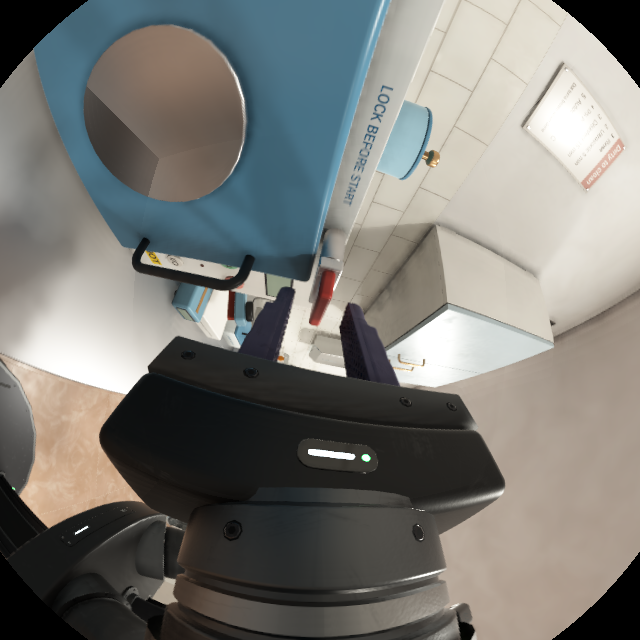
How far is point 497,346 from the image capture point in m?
0.618

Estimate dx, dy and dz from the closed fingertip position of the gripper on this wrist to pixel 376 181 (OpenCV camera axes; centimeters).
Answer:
(14.9, -35.4, 35.4)

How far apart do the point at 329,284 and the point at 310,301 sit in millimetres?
54

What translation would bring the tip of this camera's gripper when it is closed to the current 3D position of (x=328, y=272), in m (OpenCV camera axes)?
(0.007, -0.025, -0.022)

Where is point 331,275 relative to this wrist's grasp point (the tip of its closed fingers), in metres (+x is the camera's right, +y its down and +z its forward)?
(0.009, -0.022, -0.023)

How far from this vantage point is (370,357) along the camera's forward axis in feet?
0.375

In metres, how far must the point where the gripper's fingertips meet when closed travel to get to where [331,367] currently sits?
2.310

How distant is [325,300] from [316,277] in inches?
1.00

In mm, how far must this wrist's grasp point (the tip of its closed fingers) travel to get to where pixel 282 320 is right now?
62

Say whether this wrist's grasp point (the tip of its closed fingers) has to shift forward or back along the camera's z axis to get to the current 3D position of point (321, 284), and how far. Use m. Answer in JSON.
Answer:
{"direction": "back", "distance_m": 0.026}

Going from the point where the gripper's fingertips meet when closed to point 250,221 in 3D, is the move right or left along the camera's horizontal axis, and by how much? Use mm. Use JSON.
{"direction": "left", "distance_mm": 45}

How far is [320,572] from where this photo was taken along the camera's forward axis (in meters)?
0.019

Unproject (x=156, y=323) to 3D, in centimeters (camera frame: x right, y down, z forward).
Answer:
(-30.2, 0.6, 36.9)

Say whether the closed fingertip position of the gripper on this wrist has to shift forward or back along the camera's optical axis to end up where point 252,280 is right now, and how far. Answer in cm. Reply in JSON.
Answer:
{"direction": "forward", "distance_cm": 8.8}

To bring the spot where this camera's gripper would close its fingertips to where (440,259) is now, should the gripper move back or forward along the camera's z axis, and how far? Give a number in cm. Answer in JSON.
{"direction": "forward", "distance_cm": 37.2}

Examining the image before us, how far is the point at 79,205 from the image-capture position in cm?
13.6

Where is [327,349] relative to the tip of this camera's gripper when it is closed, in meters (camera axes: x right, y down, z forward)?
(0.051, 0.204, 1.383)

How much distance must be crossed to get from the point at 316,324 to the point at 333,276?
0.051 m

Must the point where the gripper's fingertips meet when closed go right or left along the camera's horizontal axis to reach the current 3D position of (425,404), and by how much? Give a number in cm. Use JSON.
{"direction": "right", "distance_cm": 3.8}

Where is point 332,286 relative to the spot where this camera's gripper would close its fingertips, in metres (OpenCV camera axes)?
(0.010, -0.014, -0.025)
